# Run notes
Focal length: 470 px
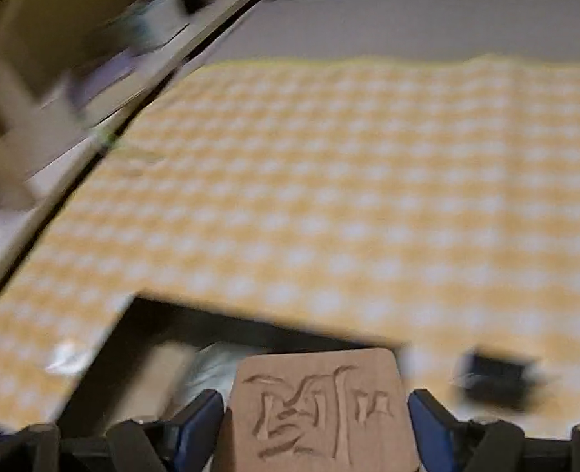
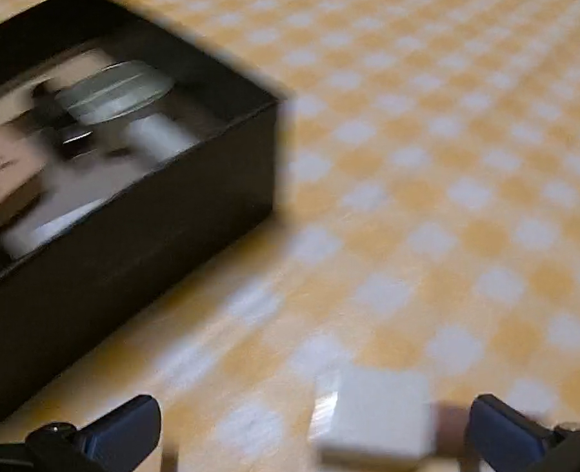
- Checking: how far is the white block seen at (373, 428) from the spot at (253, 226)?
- Approximately 0.114 m
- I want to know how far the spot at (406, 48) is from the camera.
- Approximately 0.332 m
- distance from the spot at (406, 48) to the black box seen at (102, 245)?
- Approximately 0.268 m
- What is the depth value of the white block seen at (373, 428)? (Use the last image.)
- Approximately 0.149 m
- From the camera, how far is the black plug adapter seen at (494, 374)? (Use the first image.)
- Approximately 0.264 m
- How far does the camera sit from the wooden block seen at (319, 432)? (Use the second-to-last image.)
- Approximately 0.118 m
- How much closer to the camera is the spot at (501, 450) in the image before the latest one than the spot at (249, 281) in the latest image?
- 0.135 m
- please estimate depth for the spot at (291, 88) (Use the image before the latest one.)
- Approximately 0.620 m
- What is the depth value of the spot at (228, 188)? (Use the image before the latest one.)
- Approximately 0.506 m
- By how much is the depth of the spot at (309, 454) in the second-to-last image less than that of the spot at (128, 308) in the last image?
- 0.083 m
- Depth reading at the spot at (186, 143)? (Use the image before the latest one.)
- Approximately 0.597 m
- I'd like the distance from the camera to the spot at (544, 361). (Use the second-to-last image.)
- Approximately 0.276 m
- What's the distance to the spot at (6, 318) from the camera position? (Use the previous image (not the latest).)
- Approximately 0.462 m
